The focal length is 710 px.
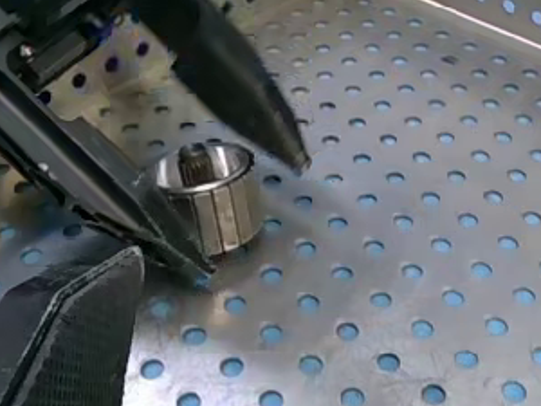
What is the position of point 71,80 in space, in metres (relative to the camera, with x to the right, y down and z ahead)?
(-0.072, -0.045, 0.261)

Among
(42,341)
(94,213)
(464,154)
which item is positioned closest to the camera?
(42,341)

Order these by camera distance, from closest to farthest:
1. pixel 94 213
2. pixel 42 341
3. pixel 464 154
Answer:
pixel 42 341 → pixel 94 213 → pixel 464 154

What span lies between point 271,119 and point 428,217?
0.06 meters

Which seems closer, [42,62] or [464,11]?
[42,62]

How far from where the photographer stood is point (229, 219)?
0.20 meters

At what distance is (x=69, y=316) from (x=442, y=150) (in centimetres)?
19.3

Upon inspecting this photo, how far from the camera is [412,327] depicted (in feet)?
0.65

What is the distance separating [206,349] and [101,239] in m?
0.06

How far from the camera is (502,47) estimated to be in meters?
0.29

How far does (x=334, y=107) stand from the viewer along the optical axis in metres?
0.27

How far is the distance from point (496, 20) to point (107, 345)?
10.41 inches

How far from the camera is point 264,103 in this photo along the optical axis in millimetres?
213

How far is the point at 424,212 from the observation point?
22.7 cm

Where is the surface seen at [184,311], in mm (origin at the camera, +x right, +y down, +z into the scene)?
(-25, 31, 204)

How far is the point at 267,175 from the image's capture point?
24.2cm

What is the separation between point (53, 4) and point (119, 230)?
0.06 meters

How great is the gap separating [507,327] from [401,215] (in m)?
0.05

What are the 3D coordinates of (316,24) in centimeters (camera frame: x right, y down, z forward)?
(2.0, -7.9, 31.3)

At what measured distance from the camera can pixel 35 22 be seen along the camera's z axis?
0.18 meters

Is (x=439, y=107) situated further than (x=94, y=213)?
Yes

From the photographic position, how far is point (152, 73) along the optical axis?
0.933 feet

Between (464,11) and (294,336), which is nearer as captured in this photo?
(294,336)
